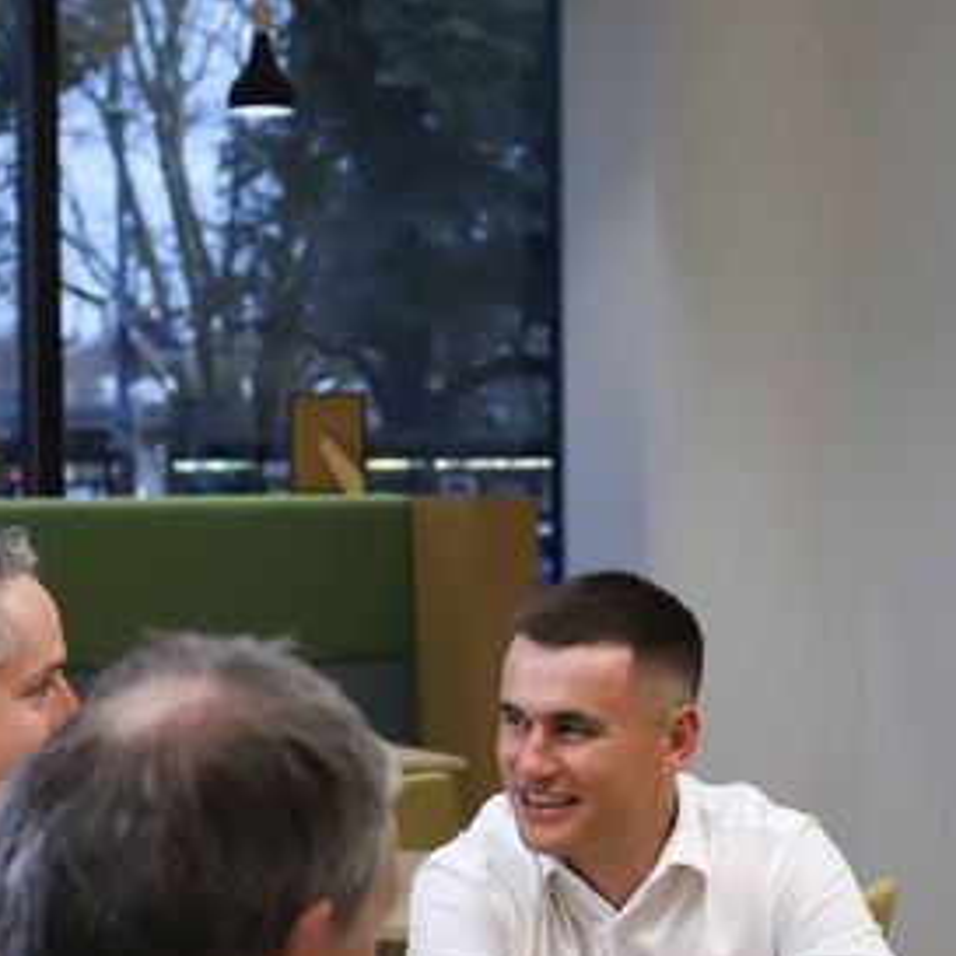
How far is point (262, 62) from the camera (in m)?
7.312
